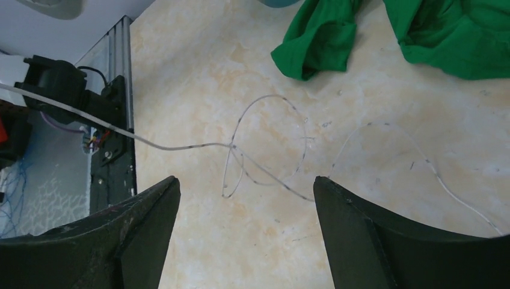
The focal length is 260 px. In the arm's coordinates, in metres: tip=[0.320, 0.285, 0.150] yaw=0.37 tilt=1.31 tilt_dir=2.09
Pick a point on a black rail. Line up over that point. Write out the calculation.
Black rail: pixel (115, 156)
Going straight down, the gripper lands at: (317, 214)
Gap right in the image ≈ -0.361 m
Gap up in the image ≈ 0.126 m
Image right, in the arm's axes = (cos(yaw), sin(yaw)) = (cos(0.37), sin(0.37)) = (0.932, 0.362)
Image up, in the arm's axes = (-sin(yaw), cos(yaw)) = (-0.362, 0.932)
Move = gap right × image right + gap up × image up = -0.361 × (0.932, 0.362) + 0.126 × (-0.362, 0.932) = (-0.382, -0.013) m
Target = tip + move = (0.320, 0.285) + (-0.382, -0.013) = (-0.062, 0.272) m
Distance to move = √((-0.382)² + (-0.013)²) = 0.382 m
Lined up already (within 0.02 m)? 0.382 ≥ 0.02, so no
